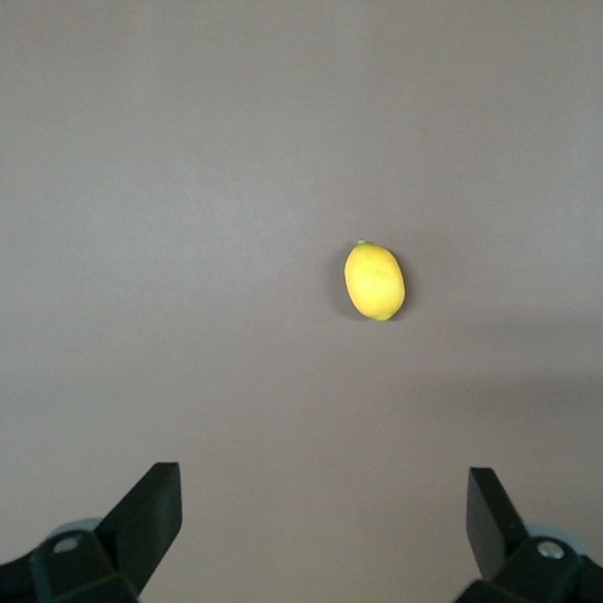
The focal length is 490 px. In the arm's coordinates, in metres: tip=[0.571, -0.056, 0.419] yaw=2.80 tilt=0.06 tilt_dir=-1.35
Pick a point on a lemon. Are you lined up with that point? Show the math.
Lemon: at (374, 283)
Going straight down, the gripper lands at: (359, 345)
Offset right in the picture ≈ 0.019 m
Offset up in the picture ≈ 0.074 m
Picture right, in the arm's axes = (cos(yaw), sin(yaw)) = (cos(2.80), sin(2.80)) = (-0.942, 0.335)
Picture up, in the arm's axes = (-sin(yaw), cos(yaw)) = (-0.335, -0.942)
Move = offset right × picture right + offset up × picture up = 0.019 × (-0.942, 0.335) + 0.074 × (-0.335, -0.942) = (-0.043, -0.063) m
Target = tip + move = (0.571, -0.056) + (-0.043, -0.063) = (0.528, -0.119) m
Length of the move = √((-0.043)² + (-0.063)²) = 0.076 m
Lined up (within 0.02 m)? 0.076 ≥ 0.02, so no
